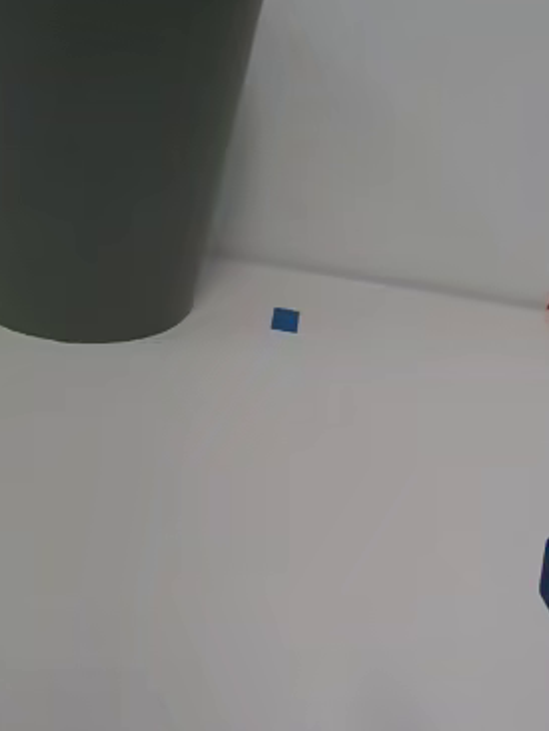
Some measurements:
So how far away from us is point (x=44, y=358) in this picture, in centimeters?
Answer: approximately 46.5cm
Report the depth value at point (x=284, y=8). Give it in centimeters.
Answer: approximately 56.3cm
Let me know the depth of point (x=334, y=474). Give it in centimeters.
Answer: approximately 40.9cm
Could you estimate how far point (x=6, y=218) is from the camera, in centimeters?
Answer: approximately 45.0cm
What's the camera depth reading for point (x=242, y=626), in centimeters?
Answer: approximately 30.9cm
